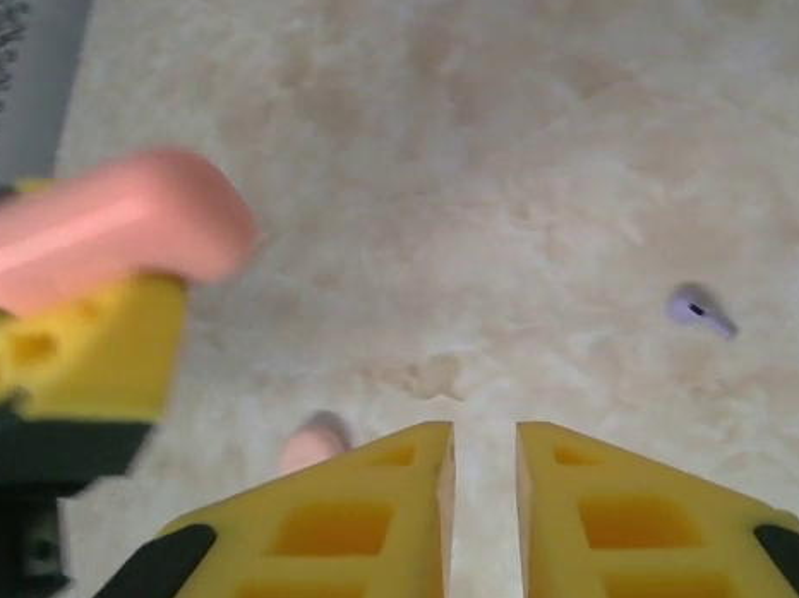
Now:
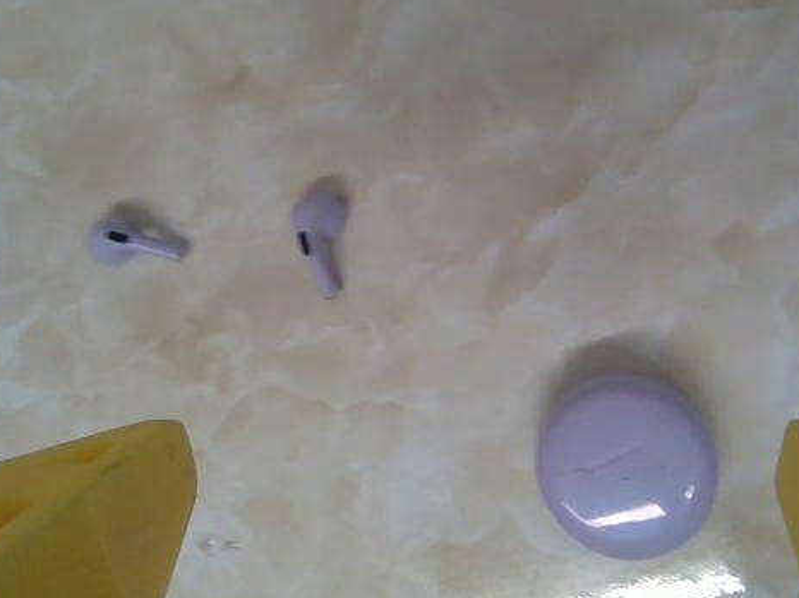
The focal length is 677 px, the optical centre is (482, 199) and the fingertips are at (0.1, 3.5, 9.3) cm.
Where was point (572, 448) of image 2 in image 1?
out of view
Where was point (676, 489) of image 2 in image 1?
out of view
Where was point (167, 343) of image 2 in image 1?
[696, 390]
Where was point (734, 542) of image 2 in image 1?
out of view
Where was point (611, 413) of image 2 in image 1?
out of view
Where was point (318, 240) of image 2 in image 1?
out of view
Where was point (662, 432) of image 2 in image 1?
out of view
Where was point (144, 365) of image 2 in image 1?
[674, 398]
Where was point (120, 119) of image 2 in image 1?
[710, 226]
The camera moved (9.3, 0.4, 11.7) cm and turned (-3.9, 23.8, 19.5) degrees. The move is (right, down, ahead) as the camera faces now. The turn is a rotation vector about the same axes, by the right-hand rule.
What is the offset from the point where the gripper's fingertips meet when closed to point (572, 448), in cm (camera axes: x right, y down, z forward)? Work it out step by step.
In image 1: out of view, so can't triangulate
Depth by eye ≈ 18.6 cm
Right of the camera = (x - centre x) × depth / focal length = (572 - 482) × 18.6 / 677 = 2.5 cm
Down from the camera = (y - centre y) × depth / focal length = (448 - 199) × 18.6 / 677 = 6.8 cm
From the fingertips = (right, down, depth) - fingertips = (2.5, 6.8, 18.6) - (0.1, 3.5, 9.3) = (2.4, 3.3, 9.3) cm
Between the fingers? no
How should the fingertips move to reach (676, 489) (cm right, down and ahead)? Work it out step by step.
In image 1: out of view, so can't triangulate
Depth by eye ≈ 17.8 cm
Right of the camera = (x - centre x) × depth / focal length = (676 - 482) × 17.8 / 677 = 5.1 cm
Down from the camera = (y - centre y) × depth / focal length = (489 - 199) × 17.8 / 677 = 7.6 cm
From the fingertips = (right, down, depth) - fingertips = (5.1, 7.6, 17.8) - (0.1, 3.5, 9.3) = (5.0, 4.1, 8.5) cm
Between the fingers? no
